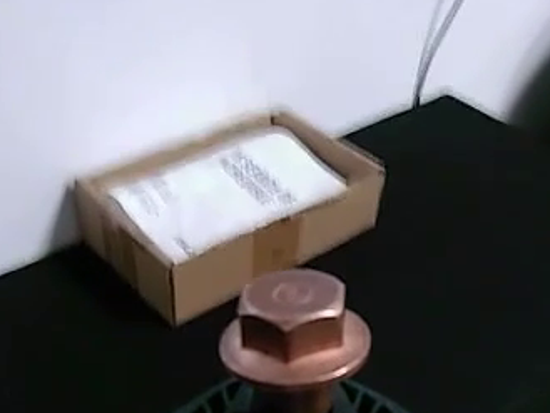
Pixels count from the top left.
The depth at the copper bolt at (293, 338) is 11.2 centimeters.
As far as I can tell, the surface at (137, 390) is 46.3 centimeters from the camera.
The camera's distance to the surface at (159, 407) comes out to 45.2 centimeters.
In this photo, of the surface at (321, 298) and the surface at (403, 296), the one closer to the camera is the surface at (321, 298).
In this image, the depth of the surface at (19, 126) is roughly 53.6 centimeters.
The camera sees the surface at (61, 199) at a depth of 57.8 centimeters.
The surface at (410, 111) sits 79.7 centimeters from the camera.
